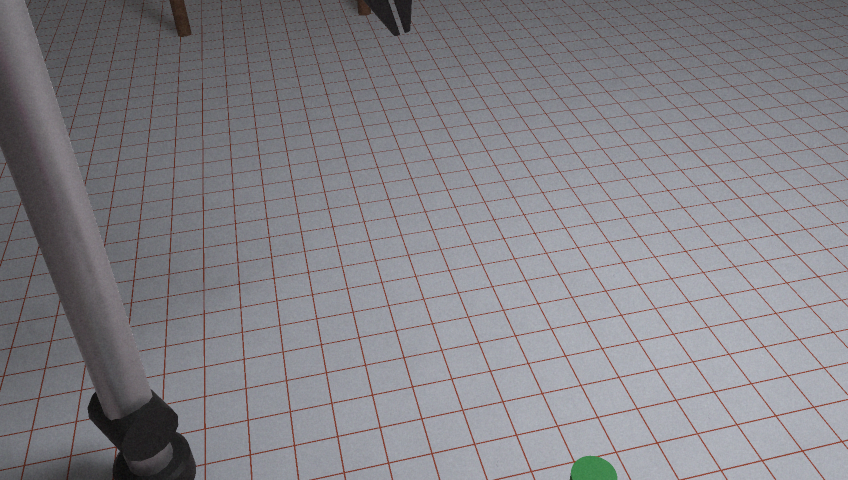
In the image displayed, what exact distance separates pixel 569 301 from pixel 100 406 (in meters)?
0.519

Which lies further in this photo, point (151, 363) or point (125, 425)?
point (151, 363)

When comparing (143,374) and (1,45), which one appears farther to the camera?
(143,374)

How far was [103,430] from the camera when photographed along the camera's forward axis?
0.635 metres

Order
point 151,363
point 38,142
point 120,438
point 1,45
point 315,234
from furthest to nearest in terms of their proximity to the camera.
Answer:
point 315,234 → point 151,363 → point 120,438 → point 38,142 → point 1,45

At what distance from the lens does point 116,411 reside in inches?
24.25

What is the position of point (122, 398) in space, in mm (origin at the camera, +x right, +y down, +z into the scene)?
(-247, 130, 609)

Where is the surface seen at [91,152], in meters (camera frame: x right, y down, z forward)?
(-0.530, -0.139, 1.185)

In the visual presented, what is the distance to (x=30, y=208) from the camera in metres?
0.497

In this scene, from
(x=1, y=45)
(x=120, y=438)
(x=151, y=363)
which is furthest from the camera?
(x=151, y=363)

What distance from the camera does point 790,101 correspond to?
125.3 centimetres

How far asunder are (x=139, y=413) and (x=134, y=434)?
0.71 inches

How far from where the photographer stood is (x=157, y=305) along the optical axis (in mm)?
900

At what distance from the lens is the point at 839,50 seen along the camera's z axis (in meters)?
1.402

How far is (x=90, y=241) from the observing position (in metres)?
0.527

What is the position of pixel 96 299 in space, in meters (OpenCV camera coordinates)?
(-0.242, 0.044, 0.549)

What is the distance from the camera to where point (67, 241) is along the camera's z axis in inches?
20.20

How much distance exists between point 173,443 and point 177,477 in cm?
3.6

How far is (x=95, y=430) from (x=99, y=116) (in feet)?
2.289

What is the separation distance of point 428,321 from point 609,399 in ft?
0.727

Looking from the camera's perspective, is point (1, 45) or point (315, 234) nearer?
point (1, 45)

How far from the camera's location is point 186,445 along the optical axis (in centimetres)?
69.9

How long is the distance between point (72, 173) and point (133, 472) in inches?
12.25
